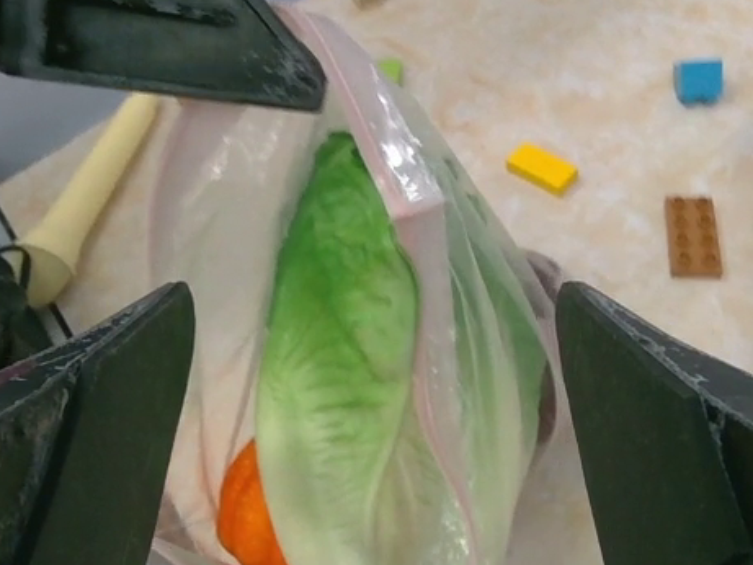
the yellow block seen at [534, 165] separation from fingertips: 41.3 cm.
